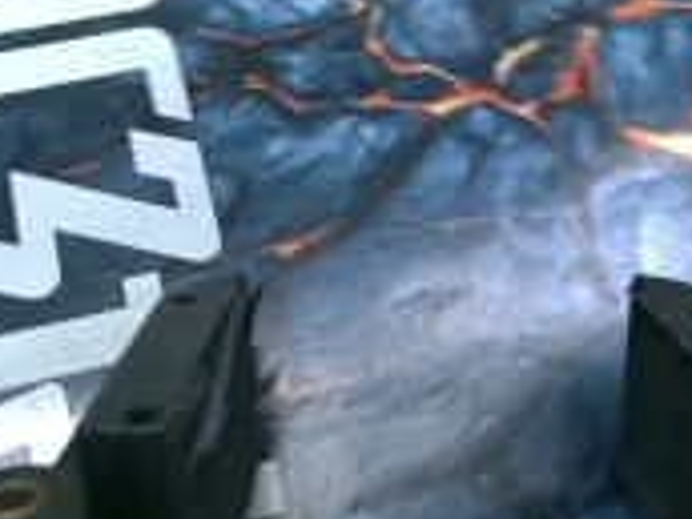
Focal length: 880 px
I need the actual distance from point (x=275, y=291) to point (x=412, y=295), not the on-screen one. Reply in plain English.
0.016 m
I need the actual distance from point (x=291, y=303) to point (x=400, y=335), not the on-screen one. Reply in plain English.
0.013 m
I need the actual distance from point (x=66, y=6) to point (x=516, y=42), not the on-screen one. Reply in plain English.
0.066 m
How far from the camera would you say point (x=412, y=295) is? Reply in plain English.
Point (x=412, y=295) sits about 0.103 m away.
